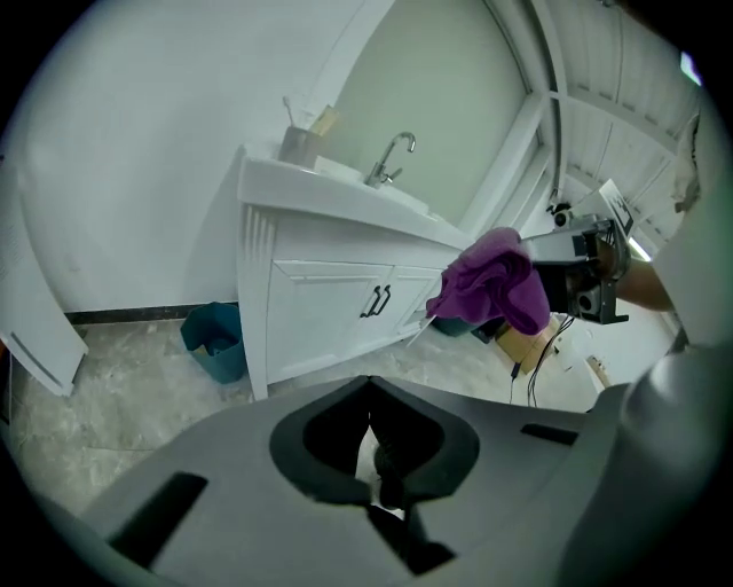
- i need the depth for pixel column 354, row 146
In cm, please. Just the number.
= 69.3
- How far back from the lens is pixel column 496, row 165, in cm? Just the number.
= 120.1
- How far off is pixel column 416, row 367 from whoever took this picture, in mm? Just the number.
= 1052
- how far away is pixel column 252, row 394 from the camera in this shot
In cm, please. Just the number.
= 57.3
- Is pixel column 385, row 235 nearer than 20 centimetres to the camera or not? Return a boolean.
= False
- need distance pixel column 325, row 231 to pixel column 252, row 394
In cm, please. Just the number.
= 72.3
